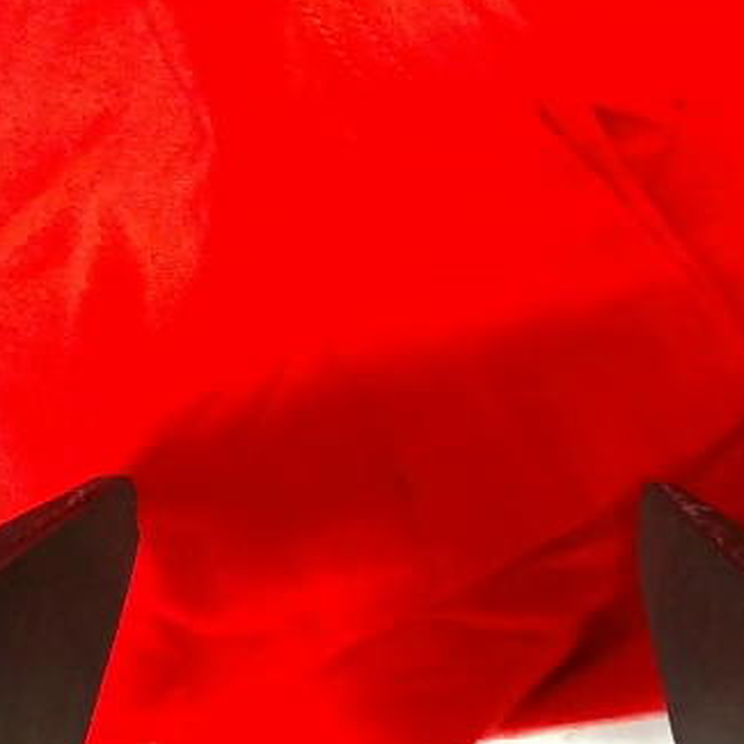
Query: Moving forward 3 in along where it's aimed, does the hand stay short of the cloth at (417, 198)?
Result: no
